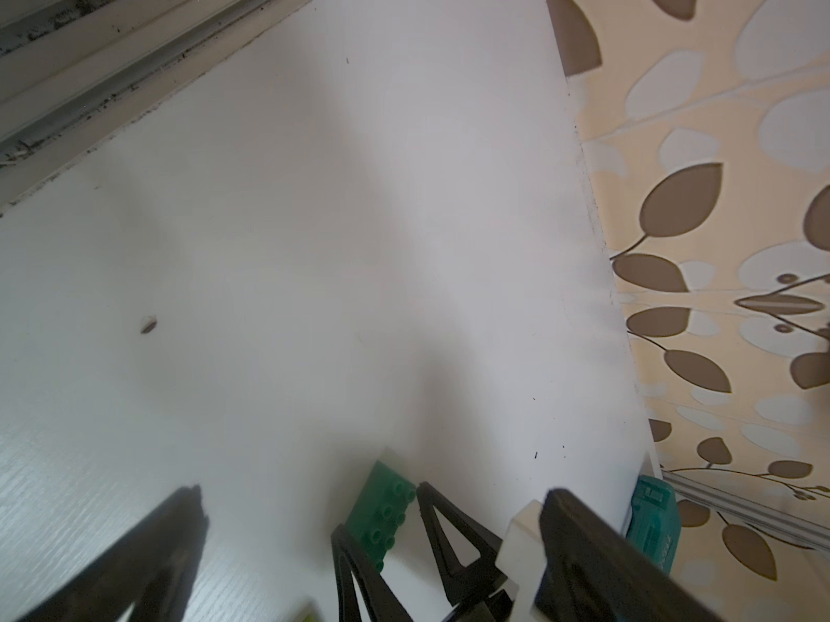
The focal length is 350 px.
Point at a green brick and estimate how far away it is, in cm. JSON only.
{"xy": [376, 517], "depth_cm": 24.5}
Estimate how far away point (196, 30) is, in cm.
18.4
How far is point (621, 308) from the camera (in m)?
0.609
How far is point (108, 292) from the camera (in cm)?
15.6
